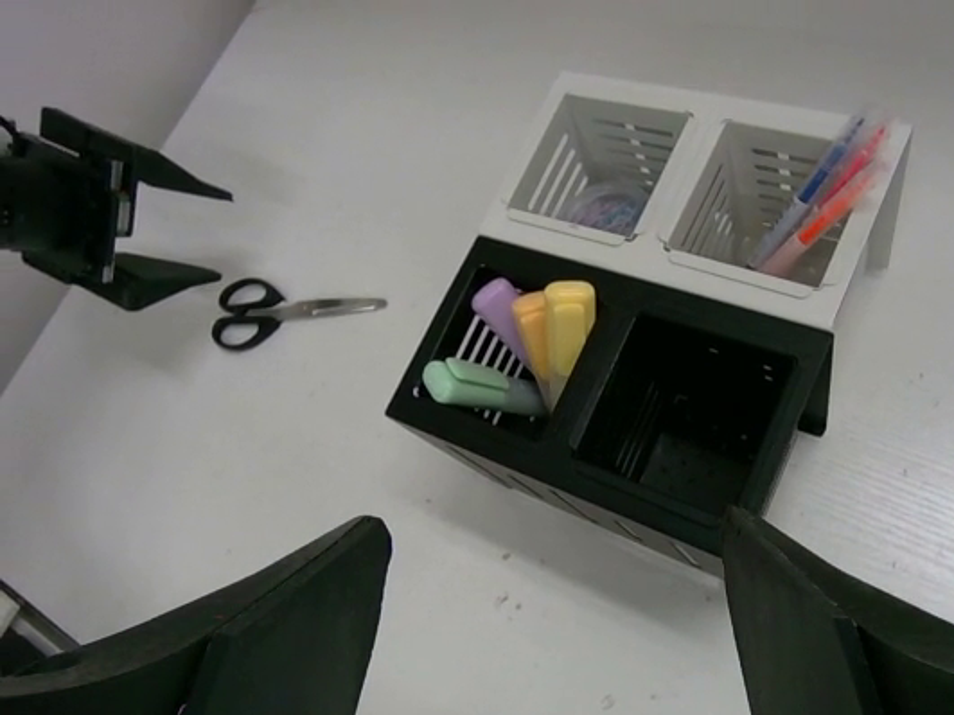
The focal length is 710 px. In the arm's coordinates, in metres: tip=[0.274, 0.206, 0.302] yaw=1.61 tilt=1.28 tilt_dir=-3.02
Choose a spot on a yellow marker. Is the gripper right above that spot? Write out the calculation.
Yellow marker: pixel (568, 297)
Where the gripper would land: (717, 650)
Offset right in the picture ≈ -0.035 m
Offset up in the picture ≈ 0.141 m
Picture right, in the arm's axes = (cos(yaw), sin(yaw)) = (cos(1.61), sin(1.61)) = (-0.039, 0.999)
Picture up, in the arm's axes = (-sin(yaw), cos(yaw)) = (-0.999, -0.039)
Move = offset right × picture right + offset up × picture up = -0.035 × (-0.039, 0.999) + 0.141 × (-0.999, -0.039) = (-0.139, -0.040) m
Goal = tip + move = (0.274, 0.206) + (-0.139, -0.040) = (0.135, 0.166) m
Length of the move = √((-0.139)² + (-0.040)²) = 0.145 m
Lined up (within 0.02 m)? 0.145 ≥ 0.02, so no
